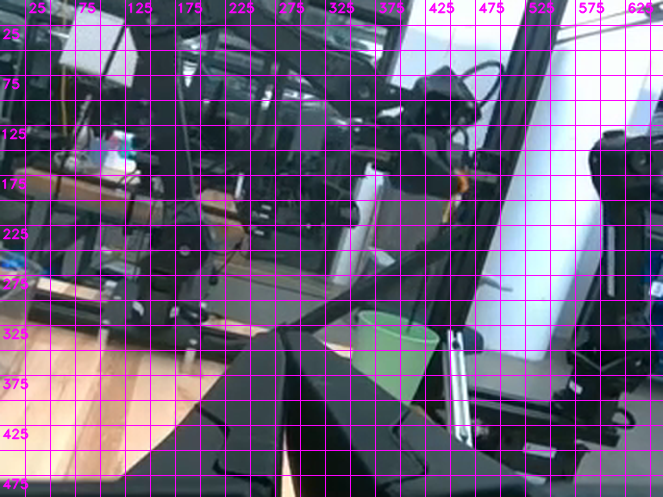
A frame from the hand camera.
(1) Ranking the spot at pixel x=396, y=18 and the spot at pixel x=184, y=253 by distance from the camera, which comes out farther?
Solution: spot at pixel x=396, y=18
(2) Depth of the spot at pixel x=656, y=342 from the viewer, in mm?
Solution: 861
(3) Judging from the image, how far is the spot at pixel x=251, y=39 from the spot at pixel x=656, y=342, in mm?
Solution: 652
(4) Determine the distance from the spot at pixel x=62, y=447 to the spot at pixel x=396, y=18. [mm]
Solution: 4183
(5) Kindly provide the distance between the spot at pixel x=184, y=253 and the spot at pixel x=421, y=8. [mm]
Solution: 3868
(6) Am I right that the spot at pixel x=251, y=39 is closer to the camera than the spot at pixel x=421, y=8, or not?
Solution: Yep.
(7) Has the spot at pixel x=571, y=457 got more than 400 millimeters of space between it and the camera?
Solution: Yep.
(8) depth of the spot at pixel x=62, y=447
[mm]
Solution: 454
